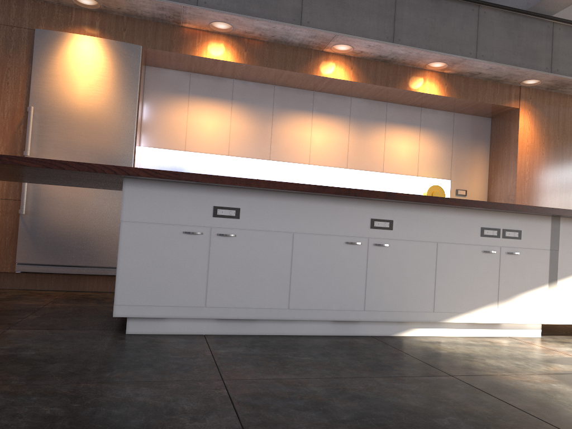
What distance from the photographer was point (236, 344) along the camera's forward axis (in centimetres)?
281

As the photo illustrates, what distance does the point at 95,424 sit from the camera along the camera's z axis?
5.00ft

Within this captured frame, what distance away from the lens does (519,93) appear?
20.3 ft

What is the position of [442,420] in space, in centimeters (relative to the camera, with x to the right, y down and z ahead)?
(48, 69, 176)

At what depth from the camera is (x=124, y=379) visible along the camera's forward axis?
2016 millimetres

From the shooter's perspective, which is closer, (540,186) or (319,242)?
(319,242)

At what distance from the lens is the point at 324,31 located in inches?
194

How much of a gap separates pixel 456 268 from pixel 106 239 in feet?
10.6

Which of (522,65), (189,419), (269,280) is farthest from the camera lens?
(522,65)

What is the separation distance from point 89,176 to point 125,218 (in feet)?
1.18

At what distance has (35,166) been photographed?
103 inches

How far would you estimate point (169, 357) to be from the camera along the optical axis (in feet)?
7.94

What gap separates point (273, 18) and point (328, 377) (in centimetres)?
374

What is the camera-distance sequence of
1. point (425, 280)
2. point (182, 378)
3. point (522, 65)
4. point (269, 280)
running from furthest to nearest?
1. point (522, 65)
2. point (425, 280)
3. point (269, 280)
4. point (182, 378)

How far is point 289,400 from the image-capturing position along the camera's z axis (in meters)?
1.88

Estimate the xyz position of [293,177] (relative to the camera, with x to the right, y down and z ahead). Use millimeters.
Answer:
(-168, -595, 6141)

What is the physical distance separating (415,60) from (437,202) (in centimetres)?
284

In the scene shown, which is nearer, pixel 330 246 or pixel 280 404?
pixel 280 404

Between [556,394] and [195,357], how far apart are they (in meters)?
1.67

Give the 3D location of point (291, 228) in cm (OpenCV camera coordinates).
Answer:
(-10, 2, 314)

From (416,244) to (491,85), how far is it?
3588 mm

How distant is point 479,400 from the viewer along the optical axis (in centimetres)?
203

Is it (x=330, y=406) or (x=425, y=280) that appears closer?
(x=330, y=406)
